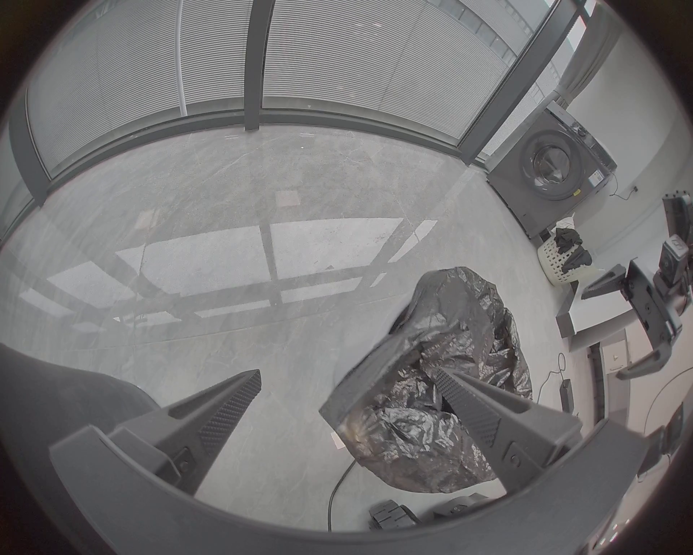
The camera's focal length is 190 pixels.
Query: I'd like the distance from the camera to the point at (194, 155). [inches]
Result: 19.6 in or so.
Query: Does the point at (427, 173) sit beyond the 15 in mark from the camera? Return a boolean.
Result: True
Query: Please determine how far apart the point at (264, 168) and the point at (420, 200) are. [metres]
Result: Approximately 0.601 m.
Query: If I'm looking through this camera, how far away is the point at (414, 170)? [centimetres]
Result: I'd say 81.2 cm.
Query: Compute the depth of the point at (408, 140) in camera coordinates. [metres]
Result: Somewhere near 0.972 m.
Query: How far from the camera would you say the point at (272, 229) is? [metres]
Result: Roughly 0.455 m from the viewpoint.
